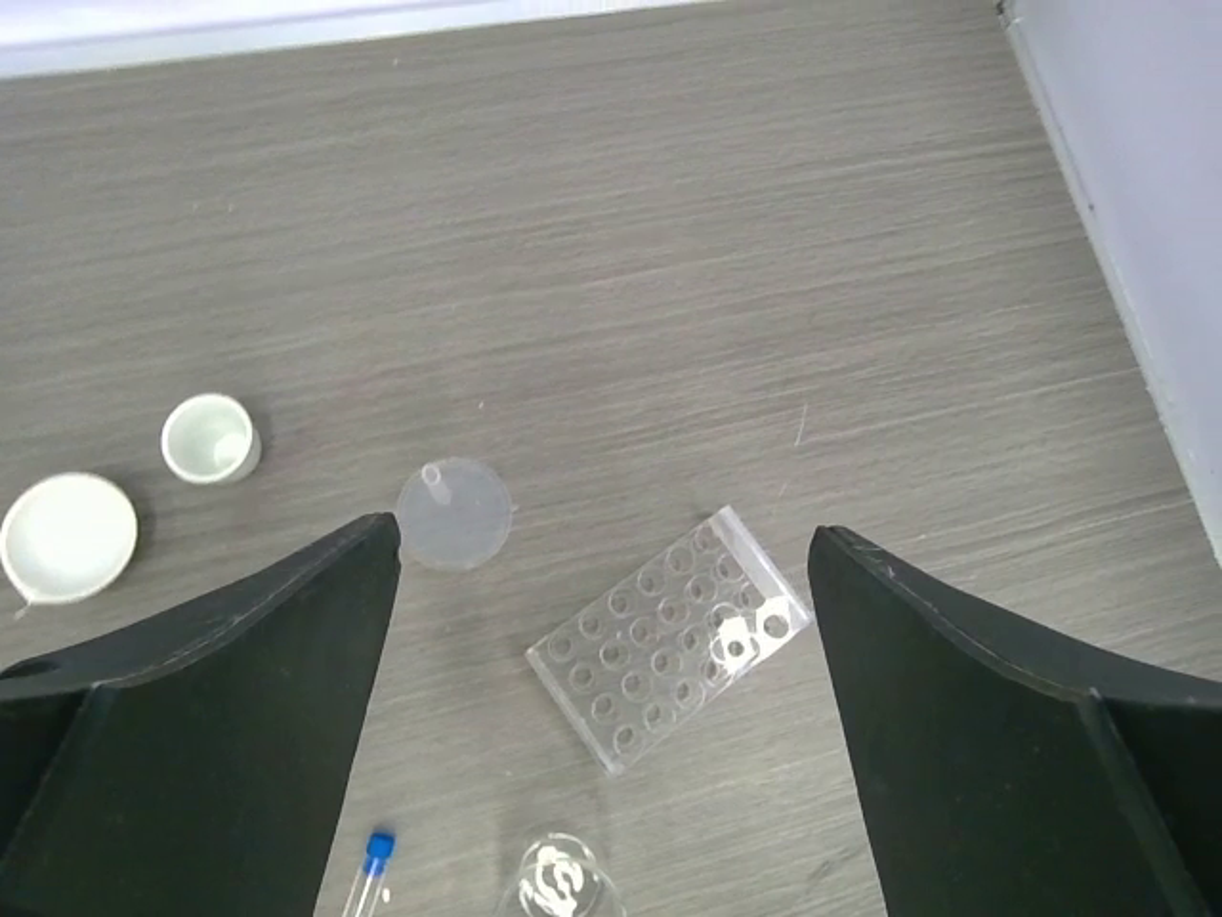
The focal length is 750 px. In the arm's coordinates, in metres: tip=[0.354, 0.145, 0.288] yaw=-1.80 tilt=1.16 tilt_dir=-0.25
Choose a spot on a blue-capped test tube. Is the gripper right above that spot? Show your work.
Blue-capped test tube: pixel (371, 877)
Going straight down, the gripper lands at: (580, 632)
Offset right in the picture: about -0.102 m
Offset up in the picture: about -0.121 m
Picture right, in the arm's axes = (cos(yaw), sin(yaw)) = (cos(-1.80), sin(-1.80)) = (-0.227, -0.974)
Picture up, in the arm's axes = (-sin(yaw), cos(yaw)) = (0.974, -0.227)
Move = offset right * picture right + offset up * picture up = -0.102 * (-0.227, -0.974) + (-0.121) * (0.974, -0.227) = (-0.095, 0.127) m
Goal = tip + move = (0.354, 0.145) + (-0.095, 0.127) = (0.259, 0.272) m
Distance to move = sqrt((-0.095)^2 + 0.127^2) = 0.159 m
Lined up (within 0.02 m)? 0.159 >= 0.02, so no
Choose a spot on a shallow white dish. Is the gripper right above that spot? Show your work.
Shallow white dish: pixel (69, 530)
Going straight down, the gripper lands at: (580, 632)
Offset right in the picture: about -0.268 m
Offset up in the picture: about 0.046 m
Picture right, in the arm's axes = (cos(yaw), sin(yaw)) = (cos(-1.80), sin(-1.80)) = (-0.227, -0.974)
Picture up, in the arm's axes = (-sin(yaw), cos(yaw)) = (0.974, -0.227)
Move = offset right * picture right + offset up * picture up = -0.268 * (-0.227, -0.974) + 0.046 * (0.974, -0.227) = (0.106, 0.251) m
Goal = tip + move = (0.354, 0.145) + (0.106, 0.251) = (0.460, 0.396) m
Distance to move = sqrt(0.106^2 + 0.251^2) = 0.272 m
Lined up (within 0.02 m)? 0.272 >= 0.02, so no
